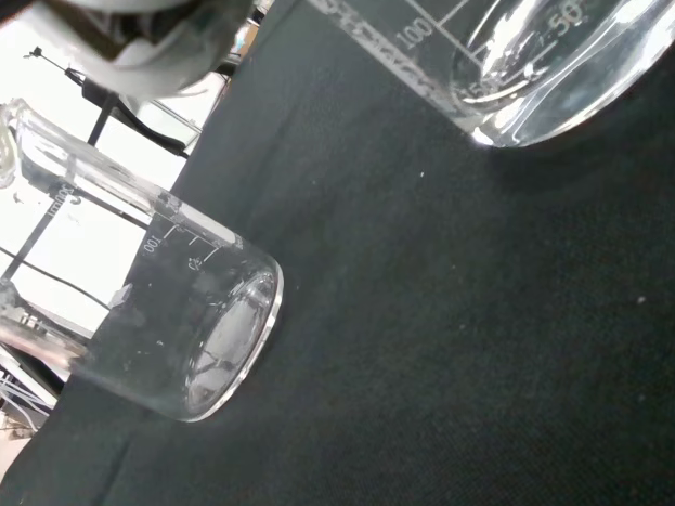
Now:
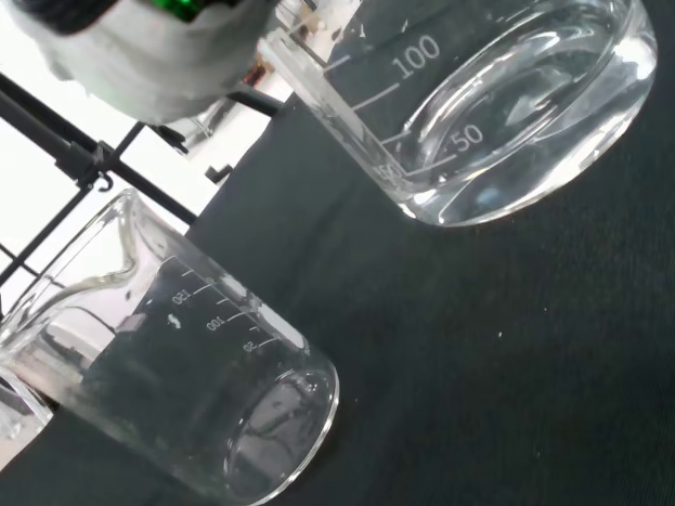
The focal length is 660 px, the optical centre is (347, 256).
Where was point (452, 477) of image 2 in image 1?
[374, 324]
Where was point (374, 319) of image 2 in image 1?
[314, 212]
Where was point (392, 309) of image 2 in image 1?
[330, 197]
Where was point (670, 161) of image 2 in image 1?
out of view
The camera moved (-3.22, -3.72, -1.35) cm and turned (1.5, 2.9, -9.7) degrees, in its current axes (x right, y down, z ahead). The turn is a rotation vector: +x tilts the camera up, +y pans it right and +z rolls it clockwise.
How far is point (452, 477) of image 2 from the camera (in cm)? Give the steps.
Same point in image 1: (374, 324)
Lens distortion: small
Without the rotation = (374, 324) rotated by (-1.5, -2.9, 9.7) degrees = (327, 342)
Parallax in y = 342 - 477 = -135 px
Pixels from centre = 342 - 256 = 86 px
Depth = (focal length · move down - pixels from centre · move ahead) / parallax = (660 · (-3.72) - 86 · (-1.35)) / (-135) = (-2455.2 - (-116.1)) / (-135) = -2339.1 / (-135) = 17.3 cm
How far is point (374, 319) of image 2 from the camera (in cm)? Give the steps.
Same point in image 1: (314, 212)
Lens distortion: small
Without the rotation = (314, 212) rotated by (-1.5, -2.9, 9.7) degrees = (287, 221)
Parallax in y = 221 - 319 = -98 px
Pixels from centre = 221 - 256 = -35 px
Depth = (focal length · move down - pixels from centre · move ahead) / parallax = (660 · (-3.72) - (-35) · (-1.35)) / (-98) = (-2455.2 - 47.25) / (-98) = -2502.45 / (-98) = 25.5 cm
